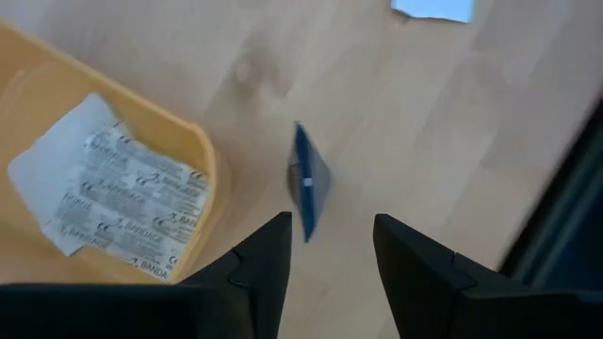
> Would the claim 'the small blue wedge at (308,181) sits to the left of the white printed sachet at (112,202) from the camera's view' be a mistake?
yes
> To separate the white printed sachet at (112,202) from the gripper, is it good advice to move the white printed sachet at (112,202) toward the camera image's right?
no
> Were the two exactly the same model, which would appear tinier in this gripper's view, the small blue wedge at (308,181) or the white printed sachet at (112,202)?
the white printed sachet
